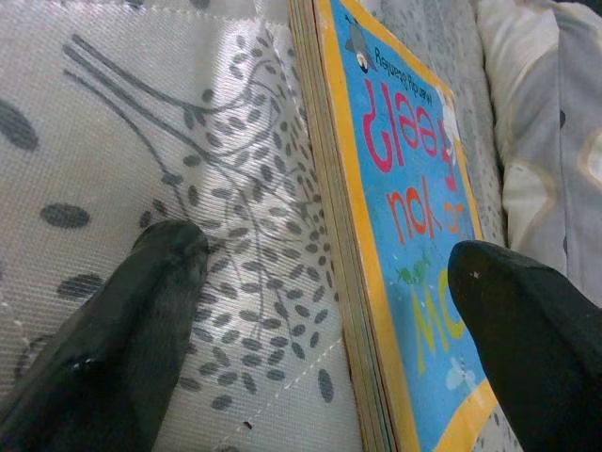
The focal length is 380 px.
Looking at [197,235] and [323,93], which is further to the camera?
[323,93]

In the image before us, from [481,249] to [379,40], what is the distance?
0.12 m

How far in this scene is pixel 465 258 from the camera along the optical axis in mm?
93

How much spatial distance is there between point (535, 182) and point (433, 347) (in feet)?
0.99

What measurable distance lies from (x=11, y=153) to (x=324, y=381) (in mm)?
90

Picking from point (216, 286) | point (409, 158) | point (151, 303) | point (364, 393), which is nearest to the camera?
point (151, 303)

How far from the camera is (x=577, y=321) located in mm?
60

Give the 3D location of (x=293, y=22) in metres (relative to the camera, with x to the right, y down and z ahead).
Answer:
(-0.004, -0.070, 0.130)

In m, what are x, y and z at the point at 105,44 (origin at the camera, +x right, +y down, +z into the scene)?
(-0.042, -0.038, 0.079)

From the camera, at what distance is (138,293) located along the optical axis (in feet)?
0.21

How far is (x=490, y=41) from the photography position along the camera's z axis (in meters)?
0.51

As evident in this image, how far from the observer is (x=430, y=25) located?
0.30 metres

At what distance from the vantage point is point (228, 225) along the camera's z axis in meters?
0.10

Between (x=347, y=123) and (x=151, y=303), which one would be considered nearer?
(x=151, y=303)

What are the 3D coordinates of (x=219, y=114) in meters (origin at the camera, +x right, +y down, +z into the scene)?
(-0.023, -0.029, 0.100)

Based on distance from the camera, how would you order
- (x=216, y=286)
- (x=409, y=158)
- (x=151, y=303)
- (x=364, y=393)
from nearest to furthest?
(x=151, y=303) → (x=216, y=286) → (x=364, y=393) → (x=409, y=158)

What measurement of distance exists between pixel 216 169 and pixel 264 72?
3.9 centimetres

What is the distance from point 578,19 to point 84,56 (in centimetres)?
56.6

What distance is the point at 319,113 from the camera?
0.13m

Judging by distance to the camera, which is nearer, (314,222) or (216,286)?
(216,286)

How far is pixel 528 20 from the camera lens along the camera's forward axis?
481 millimetres

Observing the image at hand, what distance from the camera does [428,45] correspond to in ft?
0.92
